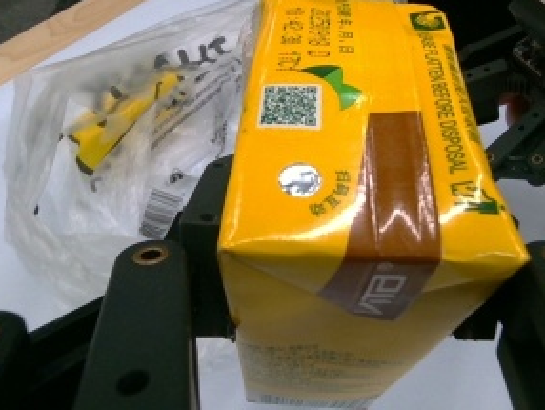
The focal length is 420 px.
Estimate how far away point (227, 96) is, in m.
0.332
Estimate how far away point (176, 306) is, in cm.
6.2
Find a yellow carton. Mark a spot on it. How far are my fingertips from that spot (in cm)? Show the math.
Where the fingertips would meet: at (322, 188), depth ≈ 11.2 cm
Yellow carton: at (370, 245), depth ≈ 6.2 cm
Ahead = object depth - fingertip depth = 6.2 - 11.2 = -5.0 cm
Right of the fingertips ≈ 0.3 cm
Down from the fingertips ≈ 0.8 cm
Total distance = √(ahead² + right² + down²) = √((-5.0)² + 0.3² + 0.8²) = 5.1 cm
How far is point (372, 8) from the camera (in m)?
0.097
